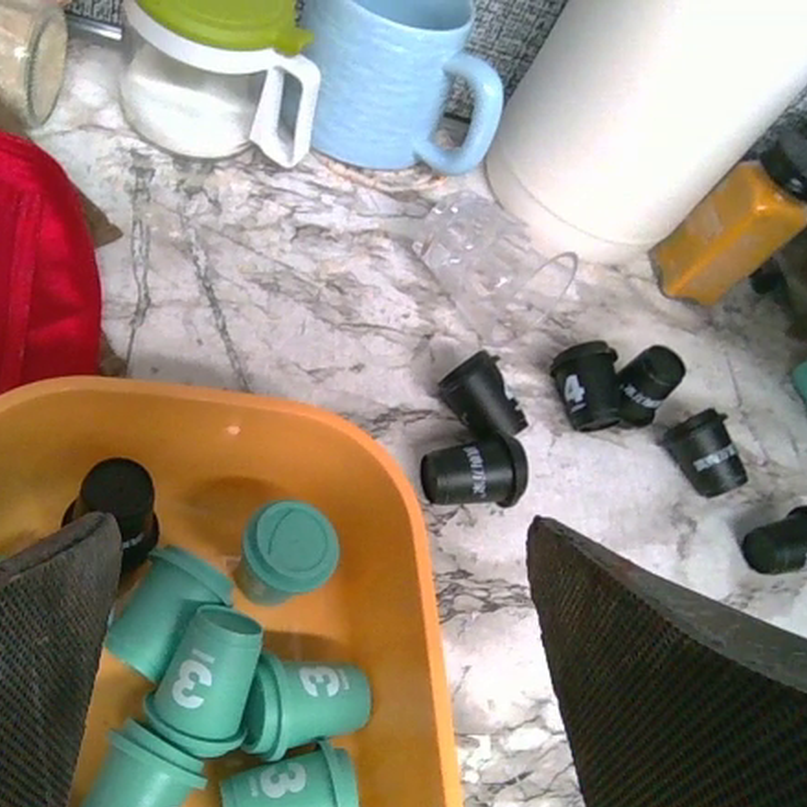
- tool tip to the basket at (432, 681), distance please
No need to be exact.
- Around 105 mm, I'd say.
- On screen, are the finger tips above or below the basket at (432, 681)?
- In the camera image, the finger tips are above the basket at (432, 681).
